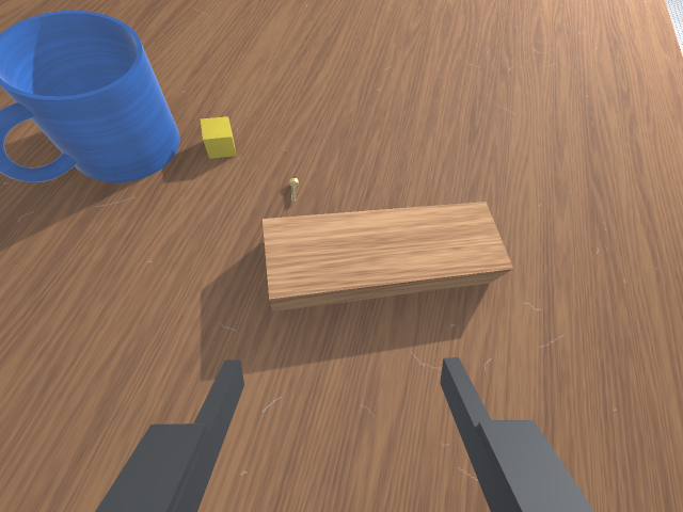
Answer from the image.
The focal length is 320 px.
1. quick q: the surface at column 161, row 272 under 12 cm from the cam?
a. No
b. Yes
a.
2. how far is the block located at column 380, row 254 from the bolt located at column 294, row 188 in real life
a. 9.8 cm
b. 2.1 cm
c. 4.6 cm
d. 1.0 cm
a.
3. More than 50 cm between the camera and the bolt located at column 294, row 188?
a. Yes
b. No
b.
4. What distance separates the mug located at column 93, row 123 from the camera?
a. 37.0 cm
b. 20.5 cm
b.
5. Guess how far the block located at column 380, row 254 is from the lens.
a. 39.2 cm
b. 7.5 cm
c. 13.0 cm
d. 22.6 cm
d.
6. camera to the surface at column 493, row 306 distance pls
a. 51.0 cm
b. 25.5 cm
b.
